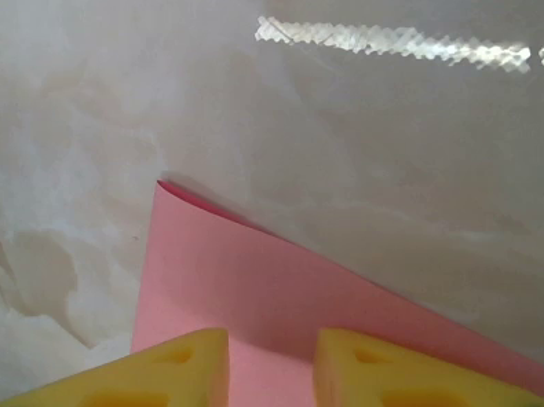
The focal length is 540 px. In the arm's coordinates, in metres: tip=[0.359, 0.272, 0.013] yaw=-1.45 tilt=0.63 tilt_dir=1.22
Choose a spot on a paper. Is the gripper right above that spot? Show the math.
Paper: pixel (245, 281)
Going straight down, the gripper lands at: (286, 344)
Gap right in the image ≈ -0.008 m
Gap up in the image ≈ 0.011 m
Image right, in the arm's axes = (cos(yaw), sin(yaw)) = (cos(-1.45), sin(-1.45)) = (0.121, -0.993)
Image up, in the arm's axes = (-sin(yaw), cos(yaw)) = (0.993, 0.121)
Move = gap right * image right + gap up * image up = -0.008 * (0.121, -0.993) + 0.011 * (0.993, 0.121) = (0.010, 0.009) m
Goal = tip + move = (0.359, 0.272) + (0.010, 0.009) = (0.369, 0.281) m
Distance to move = sqrt(0.010^2 + 0.009^2) = 0.013 m
Lined up (within 0.02 m)? 0.013 < 0.02, so yes
